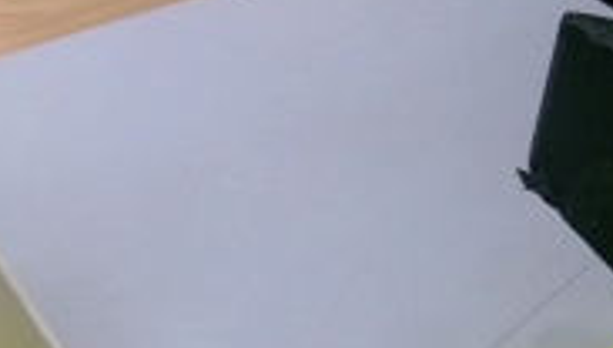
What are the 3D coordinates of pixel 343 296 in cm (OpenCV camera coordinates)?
(1.6, 5.9, 37.1)

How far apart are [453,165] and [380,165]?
1.94 inches

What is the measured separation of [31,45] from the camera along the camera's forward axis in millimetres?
468

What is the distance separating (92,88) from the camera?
0.42 metres

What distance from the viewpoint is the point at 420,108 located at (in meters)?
0.49

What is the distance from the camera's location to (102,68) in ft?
1.42

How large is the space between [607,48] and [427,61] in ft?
1.47

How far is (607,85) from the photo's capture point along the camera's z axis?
0.09 m

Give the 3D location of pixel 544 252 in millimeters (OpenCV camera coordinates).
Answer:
(129, 42, 433)

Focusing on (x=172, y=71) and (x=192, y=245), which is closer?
(x=192, y=245)

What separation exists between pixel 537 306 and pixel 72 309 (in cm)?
23.7

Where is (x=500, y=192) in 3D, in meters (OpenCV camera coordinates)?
(0.113, 0.010, 0.458)

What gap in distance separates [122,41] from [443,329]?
10.11 inches

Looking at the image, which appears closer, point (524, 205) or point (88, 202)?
point (88, 202)

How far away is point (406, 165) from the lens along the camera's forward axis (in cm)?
45.0

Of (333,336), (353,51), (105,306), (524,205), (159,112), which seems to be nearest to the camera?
(105,306)

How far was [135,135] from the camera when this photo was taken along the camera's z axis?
0.40 m

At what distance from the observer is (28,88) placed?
0.40 m

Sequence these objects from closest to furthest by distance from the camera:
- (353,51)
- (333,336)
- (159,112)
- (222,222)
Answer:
(333,336)
(222,222)
(159,112)
(353,51)

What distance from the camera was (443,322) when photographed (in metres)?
0.38

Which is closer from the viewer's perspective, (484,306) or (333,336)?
(333,336)

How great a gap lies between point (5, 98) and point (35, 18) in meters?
0.12
